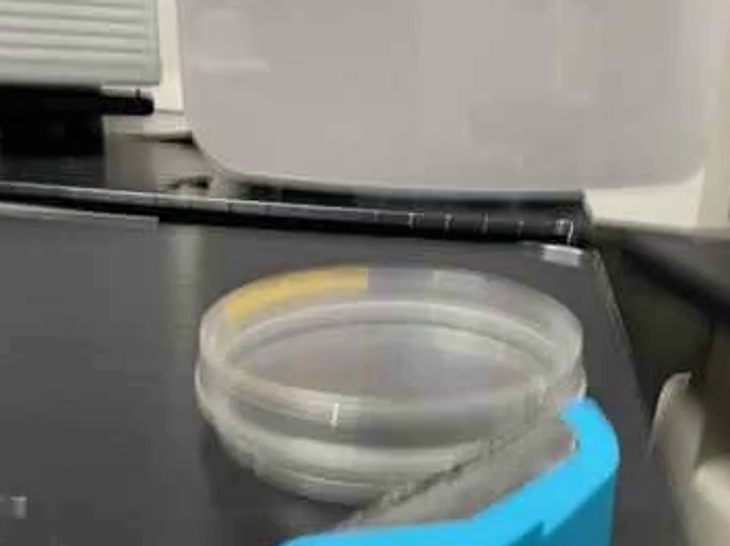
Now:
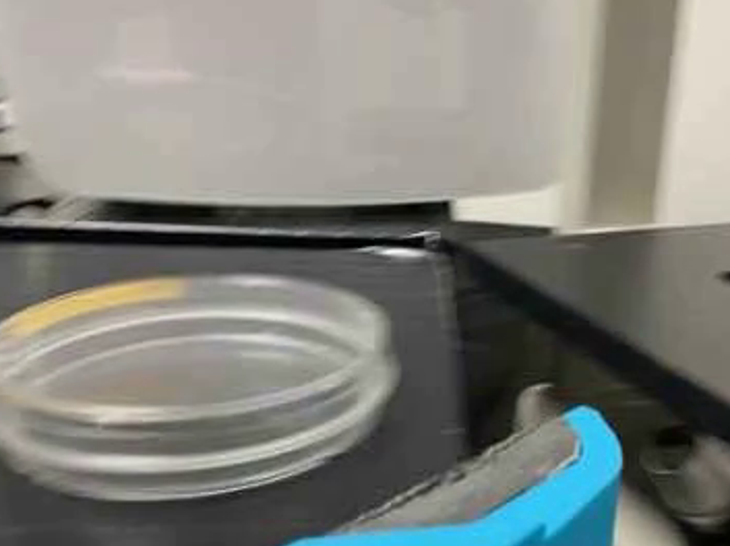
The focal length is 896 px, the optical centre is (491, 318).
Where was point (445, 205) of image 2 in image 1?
[580, 199]
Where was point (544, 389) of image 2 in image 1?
[686, 382]
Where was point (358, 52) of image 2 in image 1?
[508, 45]
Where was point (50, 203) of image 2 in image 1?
[206, 183]
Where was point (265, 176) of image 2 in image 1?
[411, 163]
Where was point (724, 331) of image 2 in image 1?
out of view
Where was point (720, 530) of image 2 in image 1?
out of view
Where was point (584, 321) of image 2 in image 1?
out of view
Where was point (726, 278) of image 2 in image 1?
out of view
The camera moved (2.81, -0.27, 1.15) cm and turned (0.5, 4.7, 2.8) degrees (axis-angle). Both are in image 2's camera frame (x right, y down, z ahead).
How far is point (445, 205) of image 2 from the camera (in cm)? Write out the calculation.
Same point in image 1: (580, 199)
Lens distortion: small
Without the rotation = (580, 199) rotated by (-0.5, -4.7, -2.8) degrees = (500, 205)
Shift in x = 500 - 445 = 55 px
Pixels from centre = 500 - 491 = 9 px
Depth = (focal length · move right - pixels from centre · move ahead) / shift = (896 · 2.81 - 9 · 1.15) / 55 = (2517.76 - 10.35) / 55 = 2507.41 / 55 = 45.6 cm
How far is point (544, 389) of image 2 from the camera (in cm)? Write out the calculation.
Same point in image 1: (686, 382)
Lens distortion: small
Without the rotation = (686, 382) rotated by (-0.5, -4.7, -2.8) degrees = (613, 381)
Shift in x = 613 - 544 = 69 px
Pixels from centre = 613 - 491 = 122 px
Depth = (focal length · move right - pixels from centre · move ahead) / shift = (896 · 2.81 - 122 · 1.15) / 69 = (2517.76 - 140.3) / 69 = 2377.46 / 69 = 34.5 cm
